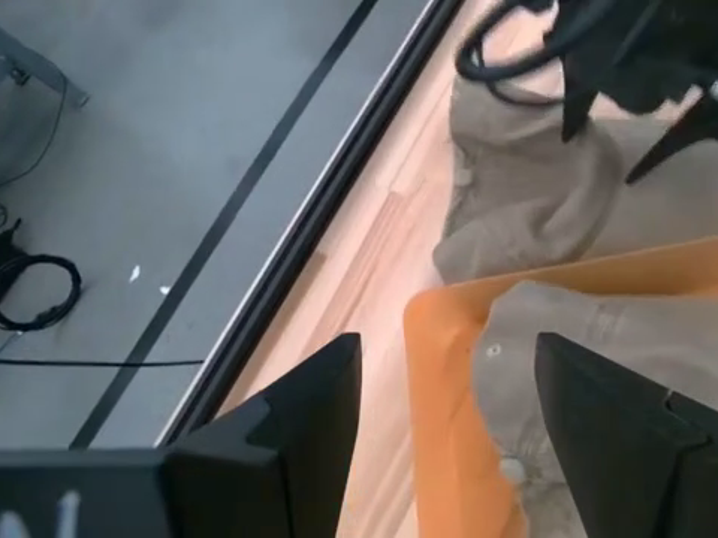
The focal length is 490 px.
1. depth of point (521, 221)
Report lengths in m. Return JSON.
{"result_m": 0.321}
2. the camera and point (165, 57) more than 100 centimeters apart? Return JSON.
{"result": true}
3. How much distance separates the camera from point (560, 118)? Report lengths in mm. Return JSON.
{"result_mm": 331}
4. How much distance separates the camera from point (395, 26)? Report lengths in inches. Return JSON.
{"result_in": 75.7}
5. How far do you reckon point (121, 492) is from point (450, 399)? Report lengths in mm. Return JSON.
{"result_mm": 303}
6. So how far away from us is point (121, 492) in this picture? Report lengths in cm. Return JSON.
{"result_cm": 3.8}
